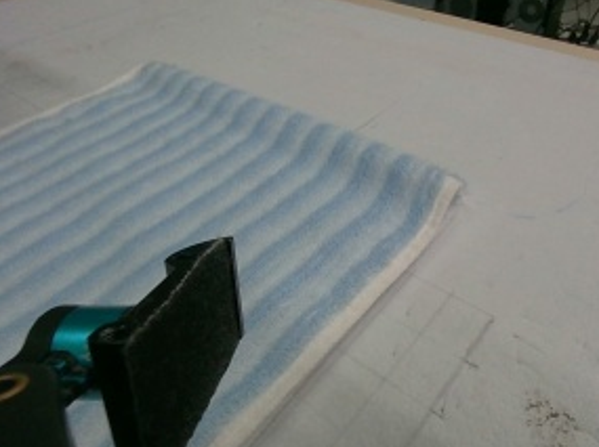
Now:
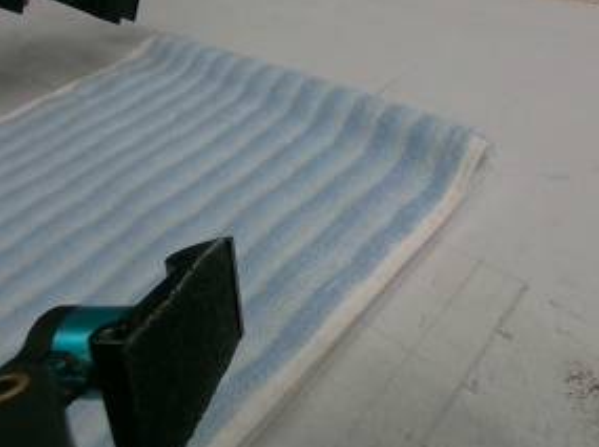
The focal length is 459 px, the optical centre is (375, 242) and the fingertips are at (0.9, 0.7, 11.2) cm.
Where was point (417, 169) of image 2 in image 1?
[395, 205]
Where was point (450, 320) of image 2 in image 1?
[421, 349]
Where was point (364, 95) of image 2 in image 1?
[347, 132]
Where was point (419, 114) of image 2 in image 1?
[397, 152]
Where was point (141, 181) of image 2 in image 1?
[128, 207]
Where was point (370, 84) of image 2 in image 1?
[352, 121]
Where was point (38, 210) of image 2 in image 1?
[24, 233]
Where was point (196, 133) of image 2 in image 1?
[183, 161]
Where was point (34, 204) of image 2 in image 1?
[19, 226]
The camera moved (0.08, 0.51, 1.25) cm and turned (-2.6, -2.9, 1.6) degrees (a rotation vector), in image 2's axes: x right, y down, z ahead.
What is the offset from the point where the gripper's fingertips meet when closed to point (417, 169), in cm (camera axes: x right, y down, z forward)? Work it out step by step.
In image 1: (395, 205)
Lens distortion: small, but the parallax is too slight for a reliable depth
Depth by eye ≈ 22.0 cm
Right of the camera = (x − centre x) × depth ÷ focal length = (417 − 375) × 22.0 ÷ 459 = 2.0 cm
Down from the camera = (y − centre y) × depth ÷ focal length = (169 − 242) × 22.0 ÷ 459 = -3.5 cm
From the fingertips = (right, down, depth) − fingertips = (2.0, -3.5, 22.0) − (0.9, 0.7, 11.2) = (1.1, -4.2, 10.8) cm
Is that point where the fingertips would close? no
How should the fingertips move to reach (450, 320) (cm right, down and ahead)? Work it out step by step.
In image 1: (421, 349)
Lens distortion: small
Corrected for the turn = (421, 349) rotated by (2.6, 2.9, -1.6) degrees = (447, 326)
Parallax in y = 326 − 320 = 6 px, too small to triangulate
Depth by eye ≈ 16.2 cm
Right of the camera = (x − centre x) × depth ÷ focal length = (450 − 375) × 16.2 ÷ 459 = 2.6 cm
Down from the camera = (y − centre y) × depth ÷ focal length = (320 − 242) × 16.2 ÷ 459 = 2.8 cm
From the fingertips = (right, down, depth) − fingertips = (2.6, 2.8, 16.2) − (0.9, 0.7, 11.2) = (1.7, 2.1, 5.0) cm
Is that point where the fingertips would close? no
